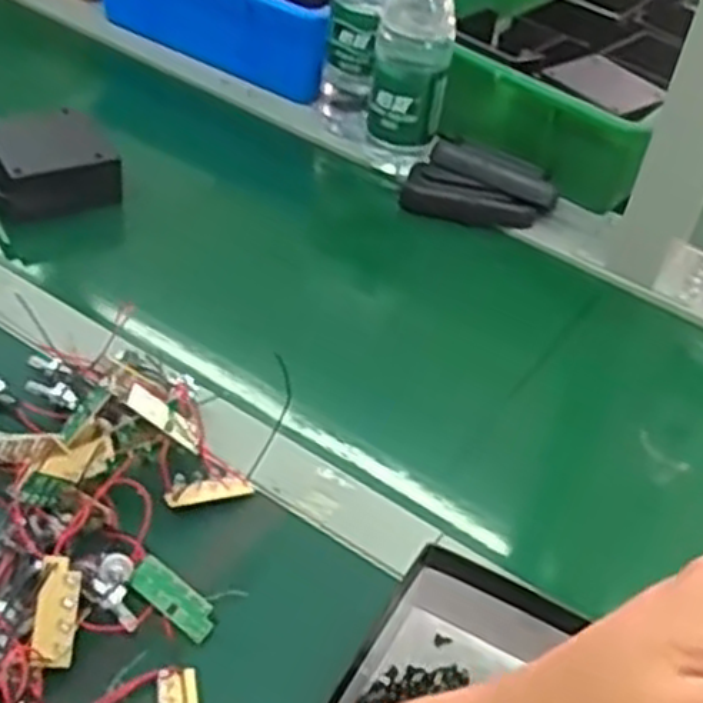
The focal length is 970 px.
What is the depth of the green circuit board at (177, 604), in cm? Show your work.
Edges: (135, 566), (211, 631)
Actual size: about 4.9 cm
Size in pixels = sqrt((211 - 135)^2 + (631 - 566)^2) = 100 px
Distance from the camera = focal length * actual size / size in pixels = 970 * 4.9 / 100 = 47.5 cm
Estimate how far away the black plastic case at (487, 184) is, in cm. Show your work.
Edges: (410, 170), (556, 203)
Actual size: about 12.2 cm
Size in pixels = sqrt((556 - 410)^2 + (203 - 170)^2) = 150 px
Distance from the camera = focal length * actual size / size in pixels = 970 * 12.2 / 150 = 78.9 cm
